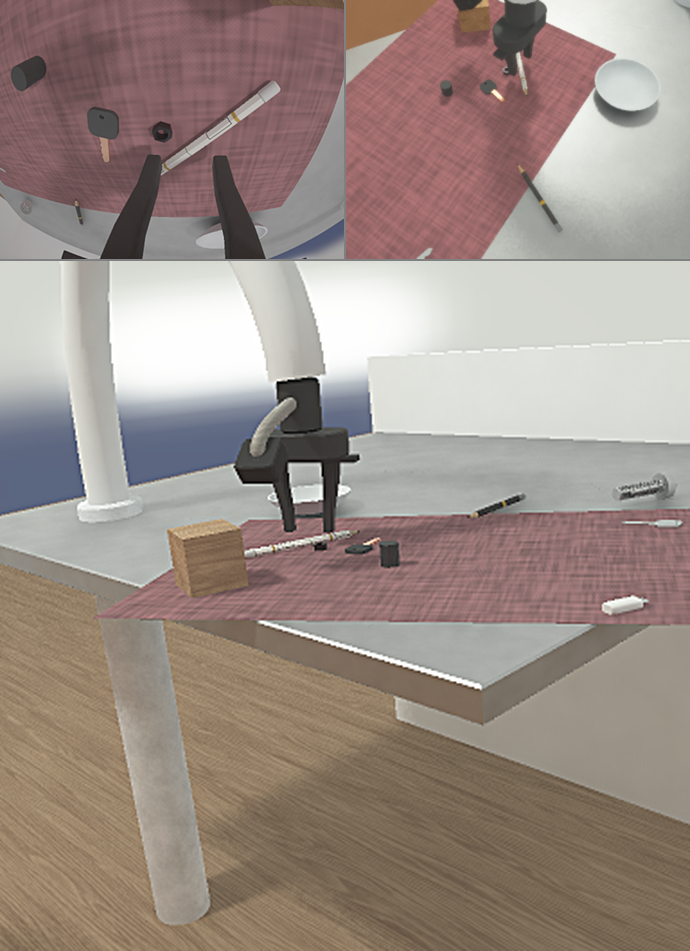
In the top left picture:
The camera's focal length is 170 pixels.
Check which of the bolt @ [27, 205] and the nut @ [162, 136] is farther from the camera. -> bolt
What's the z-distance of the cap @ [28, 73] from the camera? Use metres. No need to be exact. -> 0.08
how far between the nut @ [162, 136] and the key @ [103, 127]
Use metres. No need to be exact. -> 0.05
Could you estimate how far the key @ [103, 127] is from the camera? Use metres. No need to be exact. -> 0.13
